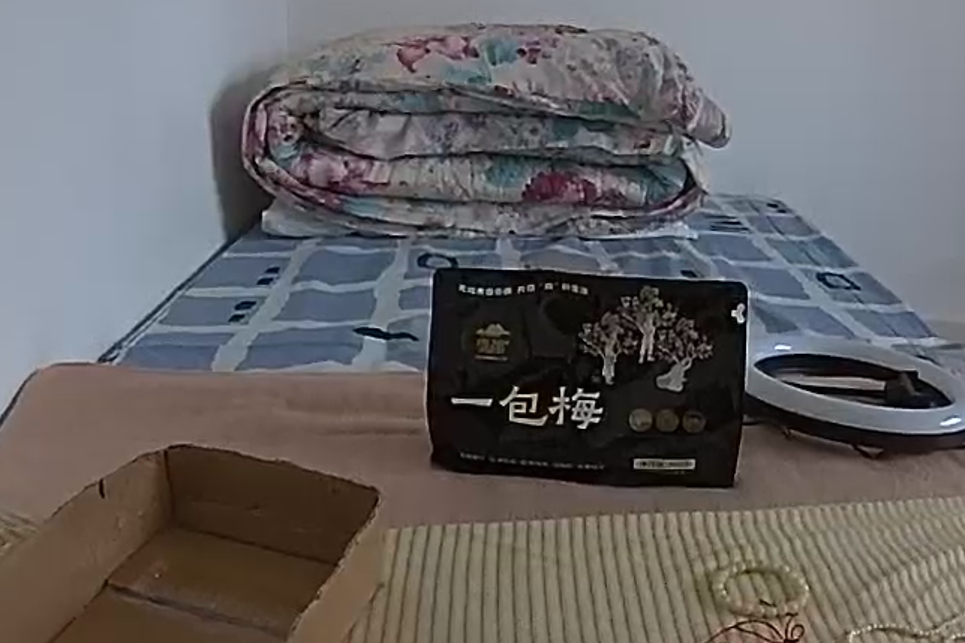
Pushing it away from the image centre, which direction does the cardboard box @ <174, 606> go: left or right?
A: left
B: right
-> A
Which half of the picture (right or left) would you mask so that the part of the cardboard box @ <174, 606> stays visible?
A: right
B: left
-> A
